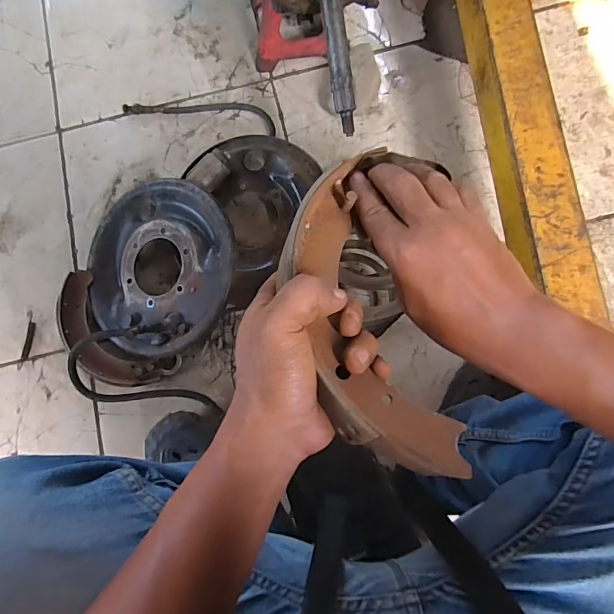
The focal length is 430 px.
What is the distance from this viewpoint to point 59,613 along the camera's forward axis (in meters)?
0.252

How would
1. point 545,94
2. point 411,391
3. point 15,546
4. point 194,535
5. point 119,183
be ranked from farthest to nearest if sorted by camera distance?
point 119,183, point 411,391, point 545,94, point 15,546, point 194,535

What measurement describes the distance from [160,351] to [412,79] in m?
0.639

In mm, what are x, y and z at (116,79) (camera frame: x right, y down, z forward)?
(-356, -425, 778)

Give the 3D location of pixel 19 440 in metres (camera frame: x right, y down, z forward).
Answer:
(-0.461, 0.214, 0.688)

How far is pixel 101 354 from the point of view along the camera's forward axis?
67.8 centimetres

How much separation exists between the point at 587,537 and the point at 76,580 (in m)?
0.336

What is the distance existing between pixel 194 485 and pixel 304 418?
2.73 inches

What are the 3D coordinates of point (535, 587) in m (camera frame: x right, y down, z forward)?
(0.161, 0.197, 0.313)

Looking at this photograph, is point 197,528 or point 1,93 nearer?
point 197,528

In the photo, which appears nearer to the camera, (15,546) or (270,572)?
(15,546)

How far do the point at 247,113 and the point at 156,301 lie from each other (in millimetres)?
380

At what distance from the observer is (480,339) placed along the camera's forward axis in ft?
0.843

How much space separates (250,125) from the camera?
75.9 cm

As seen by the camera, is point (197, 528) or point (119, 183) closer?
point (197, 528)

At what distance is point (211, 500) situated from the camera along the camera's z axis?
22.8cm

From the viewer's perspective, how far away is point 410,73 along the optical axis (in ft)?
2.494

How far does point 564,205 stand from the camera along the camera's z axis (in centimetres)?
54.3

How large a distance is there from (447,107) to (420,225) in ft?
1.973

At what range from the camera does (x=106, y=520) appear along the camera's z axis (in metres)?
0.285

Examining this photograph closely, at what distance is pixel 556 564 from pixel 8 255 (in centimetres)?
85.9

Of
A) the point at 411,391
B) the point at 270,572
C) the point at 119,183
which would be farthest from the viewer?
the point at 119,183

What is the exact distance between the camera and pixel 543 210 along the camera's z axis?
21.38 inches
